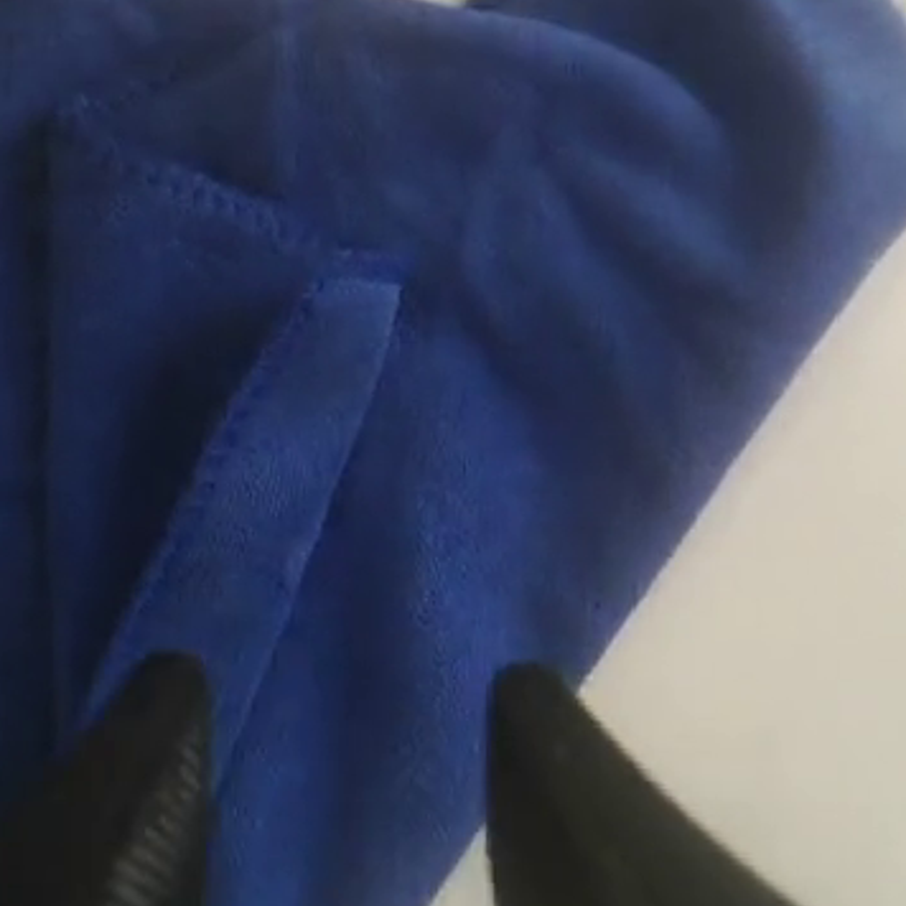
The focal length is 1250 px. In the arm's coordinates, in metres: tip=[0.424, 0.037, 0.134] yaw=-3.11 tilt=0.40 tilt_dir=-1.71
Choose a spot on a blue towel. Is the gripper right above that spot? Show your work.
Blue towel: pixel (47, 304)
Going straight down, the gripper lands at: (287, 611)
Offset right in the image ≈ -0.047 m
Offset up in the image ≈ 0.058 m
Image right, in the arm's axes = (cos(yaw), sin(yaw)) = (cos(-3.11), sin(-3.11)) = (-1.000, -0.032)
Image up, in the arm's axes = (-sin(yaw), cos(yaw)) = (0.032, -1.000)
Move = offset right * image right + offset up * image up = -0.047 * (-1.000, -0.032) + 0.058 * (0.032, -1.000) = (0.049, -0.056) m
New position = tip + move = (0.424, 0.037) + (0.049, -0.056) = (0.473, -0.019) m
Distance to move = sqrt(0.049^2 + (-0.056)^2) = 0.074 m
Lined up (within 0.02 m)? 0.074 >= 0.02, so no
